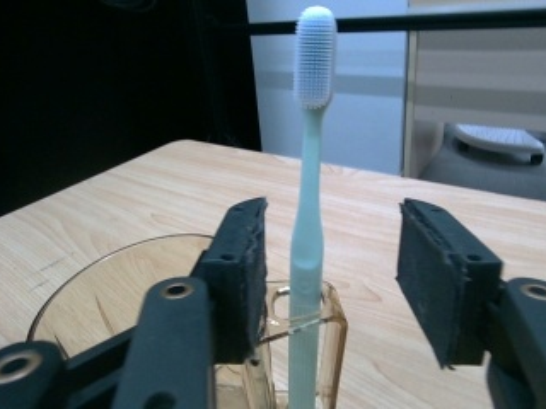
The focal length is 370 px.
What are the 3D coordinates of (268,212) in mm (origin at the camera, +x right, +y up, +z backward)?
(-3, -8, -374)

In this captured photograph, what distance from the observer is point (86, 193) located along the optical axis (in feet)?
1.520

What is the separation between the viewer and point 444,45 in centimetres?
121.5

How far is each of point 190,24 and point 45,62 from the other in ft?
1.711

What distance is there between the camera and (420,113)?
4.495ft

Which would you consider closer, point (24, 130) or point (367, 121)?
point (24, 130)

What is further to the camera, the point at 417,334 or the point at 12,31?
the point at 12,31

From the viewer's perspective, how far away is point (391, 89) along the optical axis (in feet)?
4.480

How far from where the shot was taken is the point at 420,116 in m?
1.377

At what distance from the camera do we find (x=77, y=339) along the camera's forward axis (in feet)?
0.472

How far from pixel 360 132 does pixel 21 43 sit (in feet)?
3.813

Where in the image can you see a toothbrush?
(311,205)

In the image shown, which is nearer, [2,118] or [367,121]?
[2,118]

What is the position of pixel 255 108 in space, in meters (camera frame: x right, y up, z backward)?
(-0.078, 0.438, -1.696)

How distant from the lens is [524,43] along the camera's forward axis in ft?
3.545

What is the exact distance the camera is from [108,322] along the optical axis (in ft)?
0.524

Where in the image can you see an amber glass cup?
(113,299)

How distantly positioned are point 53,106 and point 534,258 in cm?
132.0

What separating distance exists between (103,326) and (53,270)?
0.691ft
